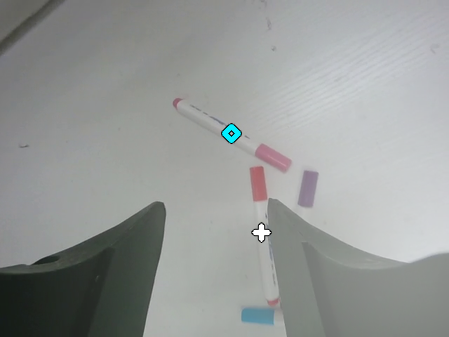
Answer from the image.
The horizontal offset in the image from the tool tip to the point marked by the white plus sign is 4 centimeters to the right.
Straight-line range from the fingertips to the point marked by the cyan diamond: 11 centimeters.
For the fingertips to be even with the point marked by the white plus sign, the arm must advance 4 centimeters.
